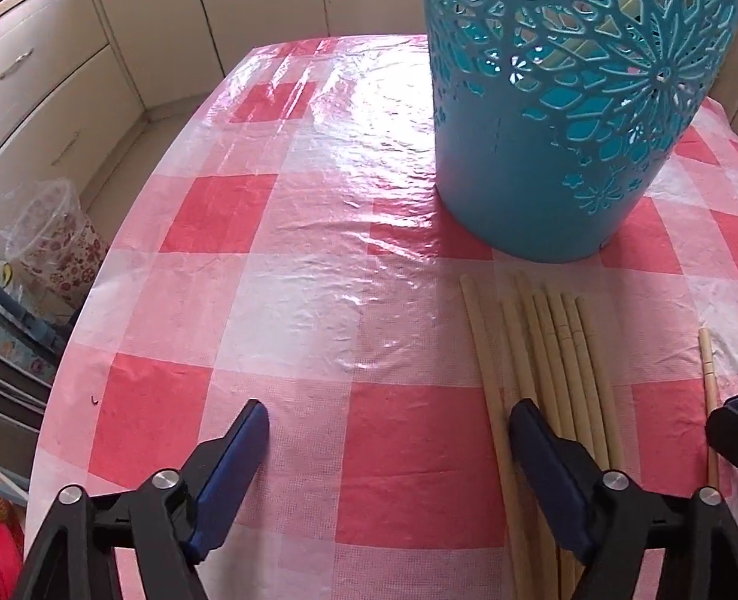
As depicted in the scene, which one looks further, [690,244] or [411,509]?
[690,244]

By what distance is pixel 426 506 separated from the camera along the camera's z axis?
10.4 cm

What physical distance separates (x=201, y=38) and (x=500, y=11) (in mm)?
1239

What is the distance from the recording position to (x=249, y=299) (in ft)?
0.49

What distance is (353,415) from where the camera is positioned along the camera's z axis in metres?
0.12

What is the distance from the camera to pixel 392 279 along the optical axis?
0.15 meters

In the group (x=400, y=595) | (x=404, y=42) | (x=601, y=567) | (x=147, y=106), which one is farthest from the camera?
(x=147, y=106)

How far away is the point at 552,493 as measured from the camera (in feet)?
0.25

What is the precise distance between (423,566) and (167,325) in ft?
0.46

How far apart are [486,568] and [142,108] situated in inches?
61.45

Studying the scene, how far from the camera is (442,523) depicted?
100mm

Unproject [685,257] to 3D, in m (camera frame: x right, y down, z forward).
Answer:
(0.170, -0.024, 0.143)

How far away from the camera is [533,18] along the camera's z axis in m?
0.07

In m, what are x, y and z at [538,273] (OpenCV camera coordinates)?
(0.073, -0.012, 0.147)

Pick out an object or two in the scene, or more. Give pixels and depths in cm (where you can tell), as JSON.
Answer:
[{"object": "blue cut-out basket", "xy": [569, 97], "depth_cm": 8.0}, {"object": "red-checked tablecloth", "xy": [300, 308], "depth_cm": 14.7}, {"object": "lined bin", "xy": [54, 223]}]

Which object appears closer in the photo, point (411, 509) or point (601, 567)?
point (601, 567)

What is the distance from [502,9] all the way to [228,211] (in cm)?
15.7

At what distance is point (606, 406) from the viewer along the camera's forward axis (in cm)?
11.3
